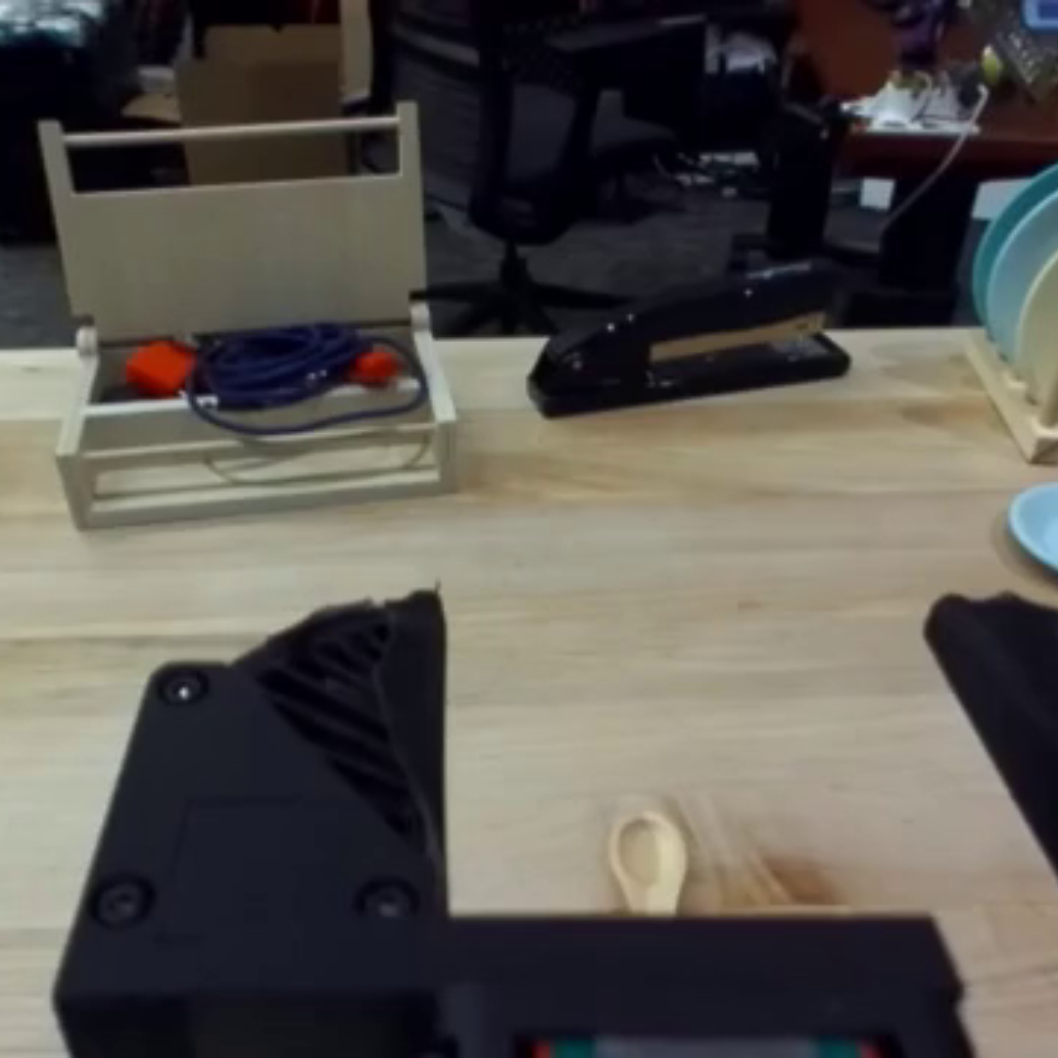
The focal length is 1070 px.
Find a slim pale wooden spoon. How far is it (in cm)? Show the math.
Position in the image: (648, 850)
Edge pixels: (612, 864), (686, 864)
Size in the image = 686 - 612 = 74 px
True size ≈ 2.3 cm
Depth = focal length × true size / size in the image = 1070 × 2.3 / 74 = 33.3 cm
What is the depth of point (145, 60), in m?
2.852
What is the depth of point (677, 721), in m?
0.399
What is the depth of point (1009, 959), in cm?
31.8
